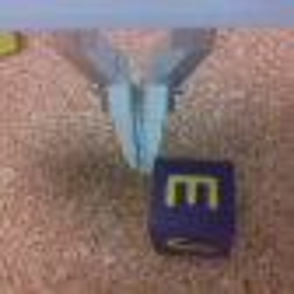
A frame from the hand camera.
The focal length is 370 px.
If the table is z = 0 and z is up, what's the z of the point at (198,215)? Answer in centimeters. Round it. 3
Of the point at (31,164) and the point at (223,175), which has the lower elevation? point at (31,164)
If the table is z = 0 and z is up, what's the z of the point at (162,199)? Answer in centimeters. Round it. 3
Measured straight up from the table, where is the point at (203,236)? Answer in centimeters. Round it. 3
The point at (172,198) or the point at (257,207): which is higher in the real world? point at (172,198)
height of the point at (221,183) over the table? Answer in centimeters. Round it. 3
